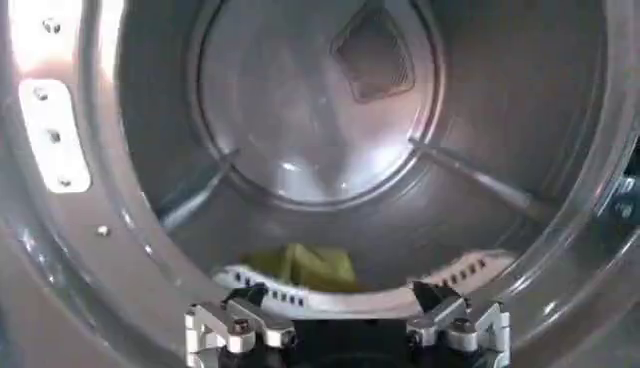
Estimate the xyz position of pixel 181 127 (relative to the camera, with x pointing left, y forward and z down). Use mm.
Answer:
(321, 758, -140)

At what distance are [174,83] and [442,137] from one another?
661 mm

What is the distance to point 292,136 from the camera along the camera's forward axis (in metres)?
0.930

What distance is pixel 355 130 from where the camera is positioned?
92.4 centimetres

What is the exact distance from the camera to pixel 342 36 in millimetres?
842

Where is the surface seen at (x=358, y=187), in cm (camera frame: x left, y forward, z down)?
(-10.9, 96.1, -0.3)

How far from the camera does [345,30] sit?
0.836 meters

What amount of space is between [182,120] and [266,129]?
22.9cm

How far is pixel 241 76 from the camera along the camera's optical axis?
2.833 ft

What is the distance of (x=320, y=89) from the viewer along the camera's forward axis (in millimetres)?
891

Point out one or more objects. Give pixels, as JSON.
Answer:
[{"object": "clothes", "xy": [312, 267]}]

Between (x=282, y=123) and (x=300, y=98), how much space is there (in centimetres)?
8.4

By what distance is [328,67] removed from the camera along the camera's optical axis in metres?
0.871

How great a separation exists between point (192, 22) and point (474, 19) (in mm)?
617

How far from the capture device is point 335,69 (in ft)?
2.866
